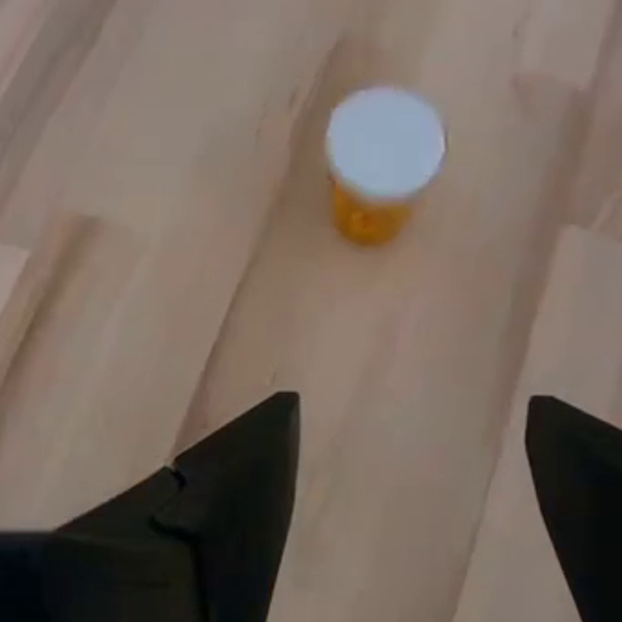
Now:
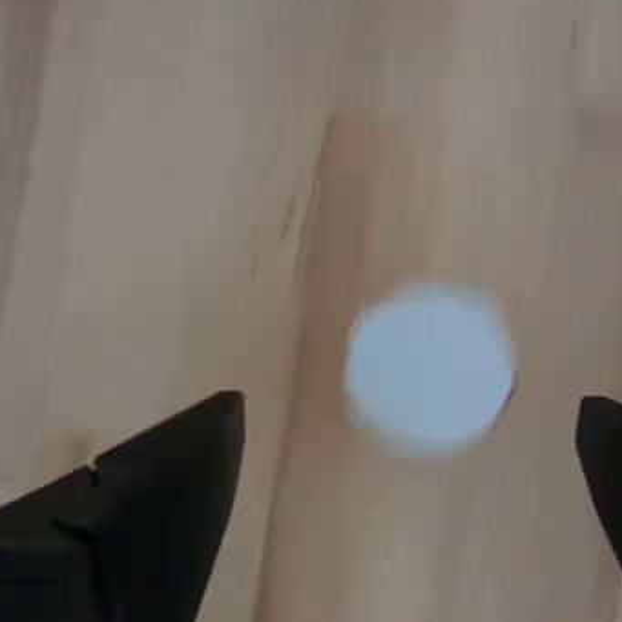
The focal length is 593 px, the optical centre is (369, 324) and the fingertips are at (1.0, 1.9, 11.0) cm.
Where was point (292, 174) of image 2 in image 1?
[303, 69]
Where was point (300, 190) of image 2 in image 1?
[303, 84]
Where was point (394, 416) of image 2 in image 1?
[357, 171]
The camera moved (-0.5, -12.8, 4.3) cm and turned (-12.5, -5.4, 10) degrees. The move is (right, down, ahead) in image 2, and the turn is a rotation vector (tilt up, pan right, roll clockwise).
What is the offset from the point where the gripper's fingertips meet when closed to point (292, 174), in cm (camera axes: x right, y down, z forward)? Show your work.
Same point in image 1: (303, 69)
Lens distortion: small
Without the rotation = (303, 69) rotated by (12.5, 5.4, -10) degrees = (294, -86)
Disparity in y = -86 - 174 = -260 px
Pixels from centre = -86 - 324 = -410 px
Depth = (focal length * move down - pixels from centre * move ahead) / disparity = (593 * (-12.8) - (-410) * 4.3) / (-260) = (-7590.4 - (-1763)) / (-260) = -5827.4 / (-260) = 22.4 cm
Right of the camera = (x - centre x) * depth / focal length = (292 - 369) * 22.4 / 593 = -2.9 cm
Down from the camera = (y - centre y) * depth / focal length = (174 - 324) * 22.4 / 593 = -5.7 cm
From the fingertips = (right, down, depth) - fingertips = (-2.9, -5.7, 22.4) - (1.0, 1.9, 11.0) = (-3.9, -7.6, 11.4) cm
Between the fingers? no
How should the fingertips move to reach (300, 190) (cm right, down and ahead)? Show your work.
Same point in image 1: (303, 84)
Lens distortion: small
Without the rotation = (303, 84) rotated by (12.5, 5.4, -10) degrees = (297, -67)
Disparity in y = -67 - 190 = -257 px
Pixels from centre = -67 - 324 = -391 px
Depth = (focal length * move down - pixels from centre * move ahead) / disparity = (593 * (-12.8) - (-391) * 4.3) / (-257) = (-7590.4 - (-1681.3)) / (-257) = -5909.1 / (-257) = 23.0 cm
Right of the camera = (x - centre x) * depth / focal length = (300 - 369) * 23.0 / 593 = -2.7 cm
Down from the camera = (y - centre y) * depth / focal length = (190 - 324) * 23.0 / 593 = -5.2 cm
From the fingertips = (right, down, depth) - fingertips = (-2.7, -5.2, 23.0) - (1.0, 1.9, 11.0) = (-3.7, -7.1, 12.0) cm
Between the fingers? no
